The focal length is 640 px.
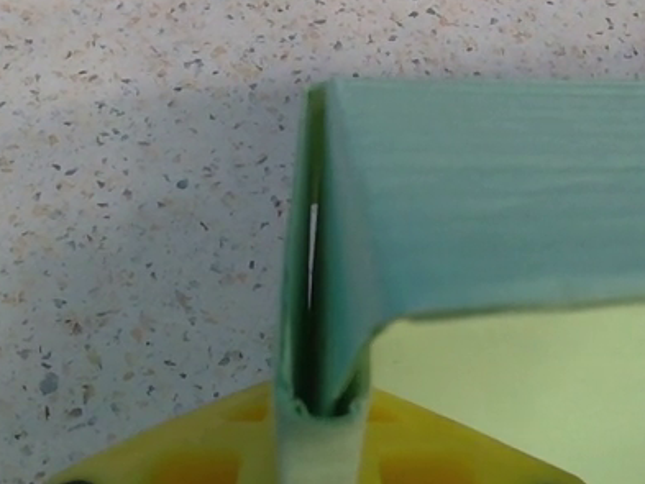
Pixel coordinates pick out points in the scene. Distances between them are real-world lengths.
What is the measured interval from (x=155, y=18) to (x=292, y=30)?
0.046 metres

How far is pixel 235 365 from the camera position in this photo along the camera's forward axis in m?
0.164

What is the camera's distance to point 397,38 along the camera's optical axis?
21.4cm

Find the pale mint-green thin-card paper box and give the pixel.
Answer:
[568,199]

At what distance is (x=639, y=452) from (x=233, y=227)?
11.1 cm

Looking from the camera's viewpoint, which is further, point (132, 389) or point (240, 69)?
point (240, 69)

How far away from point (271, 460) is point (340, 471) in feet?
0.037

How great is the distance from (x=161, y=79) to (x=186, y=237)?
5.5 centimetres

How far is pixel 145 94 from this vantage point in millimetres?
192

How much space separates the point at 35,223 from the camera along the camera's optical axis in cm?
17.2

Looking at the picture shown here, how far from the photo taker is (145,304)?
167mm

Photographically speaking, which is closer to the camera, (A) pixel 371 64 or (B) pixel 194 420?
(B) pixel 194 420

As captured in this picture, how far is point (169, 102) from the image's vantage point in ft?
0.632

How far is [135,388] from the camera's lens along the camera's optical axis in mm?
159

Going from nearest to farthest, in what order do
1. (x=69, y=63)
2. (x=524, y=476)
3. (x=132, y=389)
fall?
1. (x=524, y=476)
2. (x=132, y=389)
3. (x=69, y=63)

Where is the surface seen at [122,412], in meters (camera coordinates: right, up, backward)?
(-0.048, -0.041, -0.156)

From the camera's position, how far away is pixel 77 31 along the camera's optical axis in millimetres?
199

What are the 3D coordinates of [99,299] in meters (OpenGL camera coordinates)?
(-0.058, -0.015, -0.166)
